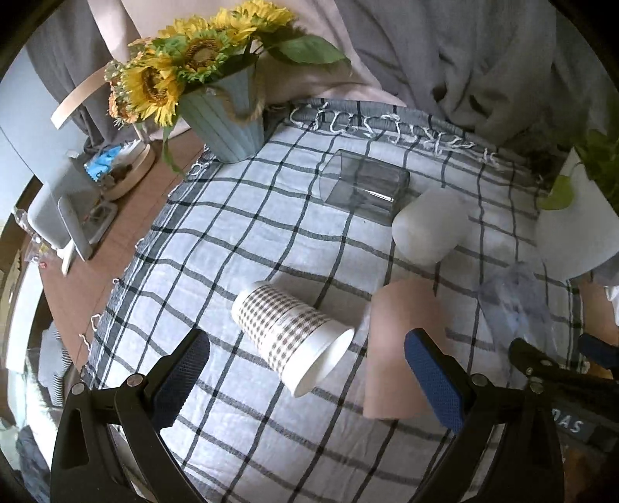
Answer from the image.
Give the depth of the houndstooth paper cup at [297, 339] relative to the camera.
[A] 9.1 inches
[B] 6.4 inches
B

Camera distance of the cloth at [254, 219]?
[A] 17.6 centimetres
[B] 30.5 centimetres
B

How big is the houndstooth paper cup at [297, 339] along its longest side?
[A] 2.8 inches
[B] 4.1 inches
B

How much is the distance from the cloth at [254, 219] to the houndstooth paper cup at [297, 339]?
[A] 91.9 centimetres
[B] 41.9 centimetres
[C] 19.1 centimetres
C

